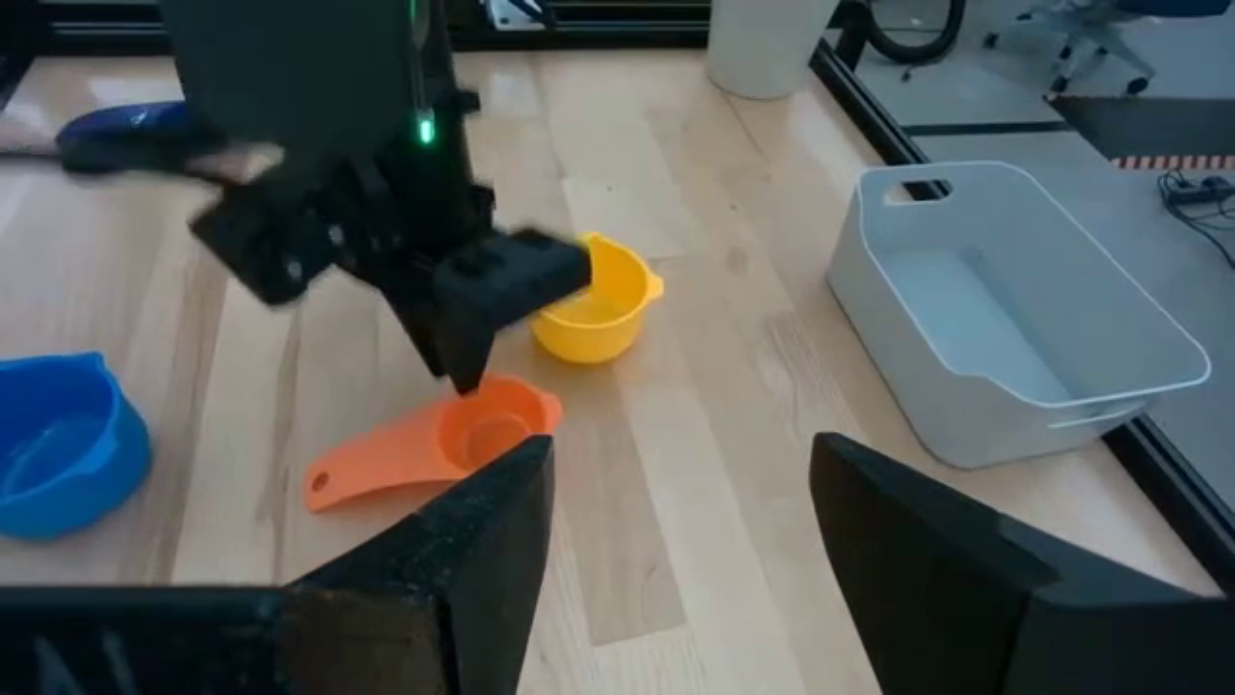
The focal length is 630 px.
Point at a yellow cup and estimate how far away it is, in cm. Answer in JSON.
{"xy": [585, 329], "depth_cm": 35.6}
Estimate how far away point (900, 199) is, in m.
0.480
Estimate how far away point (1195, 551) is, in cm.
35.6
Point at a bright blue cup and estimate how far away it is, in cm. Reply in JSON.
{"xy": [70, 392], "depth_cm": 31.4}
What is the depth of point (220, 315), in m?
0.383
